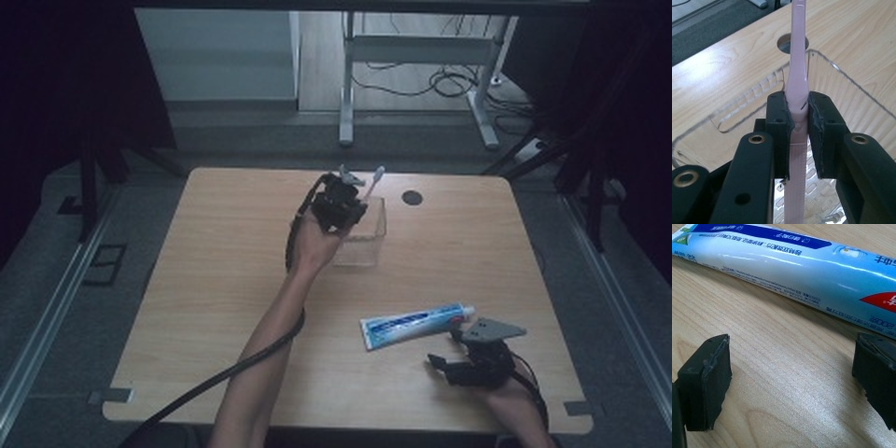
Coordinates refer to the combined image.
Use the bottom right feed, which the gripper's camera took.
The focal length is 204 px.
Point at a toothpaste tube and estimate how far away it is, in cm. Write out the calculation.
Location: (819, 275)
Edge pixels: (808, 306), (826, 241)
Apparent span = sqrt((826 - 808)^2 + (306 - 241)^2) = 67 px
True span: about 3.6 cm
Depth = focal length * true span / apparent span = 204 * 3.6 / 67 = 11.0 cm
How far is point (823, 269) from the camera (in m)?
0.104
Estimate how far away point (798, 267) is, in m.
0.108
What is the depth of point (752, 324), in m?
0.124
